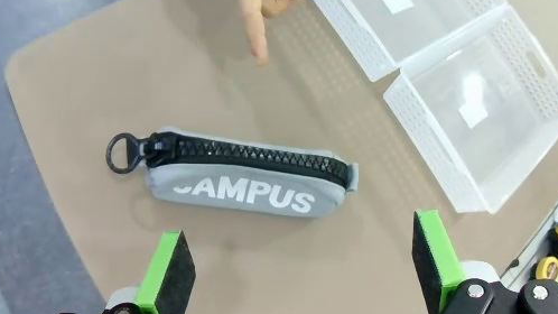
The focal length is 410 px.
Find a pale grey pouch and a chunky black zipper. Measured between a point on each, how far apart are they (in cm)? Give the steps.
Pale grey pouch: pixel (193, 168), depth ≈ 36.4 cm
Chunky black zipper: pixel (165, 148), depth ≈ 36.6 cm
Difference across the image ≈ 3.2 cm
Depth difference = 36.6 − 36.4 = 0.2 cm
Distance = √(difference across the image² + depth difference²) = √(3.2² + 0.2²) = 3.2 cm
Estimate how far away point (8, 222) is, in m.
1.125
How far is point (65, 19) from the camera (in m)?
1.427
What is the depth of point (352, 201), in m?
0.480
